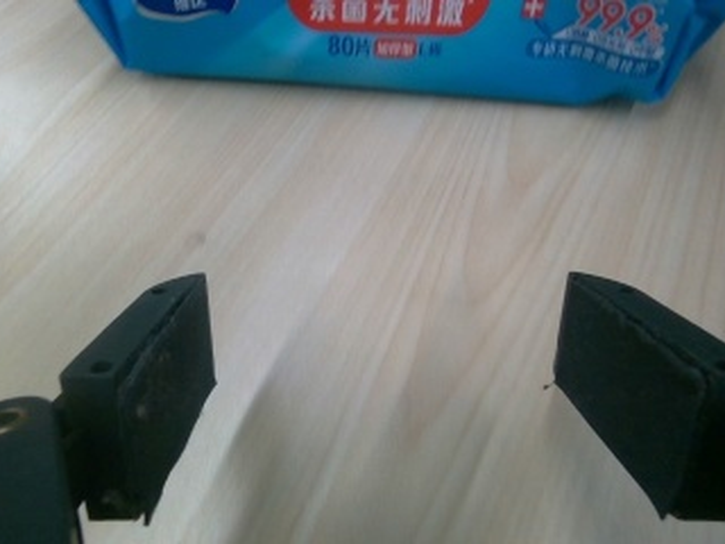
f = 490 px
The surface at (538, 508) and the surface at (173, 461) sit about 82 mm from each other.
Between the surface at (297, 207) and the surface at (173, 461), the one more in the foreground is the surface at (173, 461).
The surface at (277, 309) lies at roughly 133 mm from the camera.
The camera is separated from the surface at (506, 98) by 173 mm.
